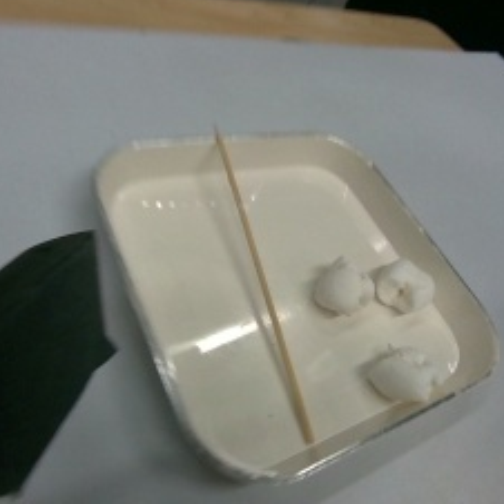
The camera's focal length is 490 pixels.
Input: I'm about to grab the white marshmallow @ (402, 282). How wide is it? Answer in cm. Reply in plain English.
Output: The width of the white marshmallow @ (402, 282) is 2.5cm.
